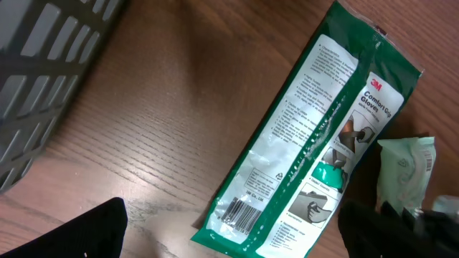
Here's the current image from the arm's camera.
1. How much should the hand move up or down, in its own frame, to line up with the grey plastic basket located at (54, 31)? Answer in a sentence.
Moving 66mm up aligns it.
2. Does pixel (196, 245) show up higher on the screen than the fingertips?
No.
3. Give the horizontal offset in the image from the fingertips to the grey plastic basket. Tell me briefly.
Roughly 88mm to the left.
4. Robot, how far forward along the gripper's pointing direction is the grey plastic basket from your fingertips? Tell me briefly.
About 54mm, forward only.
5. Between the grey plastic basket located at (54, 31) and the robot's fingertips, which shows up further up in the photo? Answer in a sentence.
In the photo, the grey plastic basket located at (54, 31) appears further up.
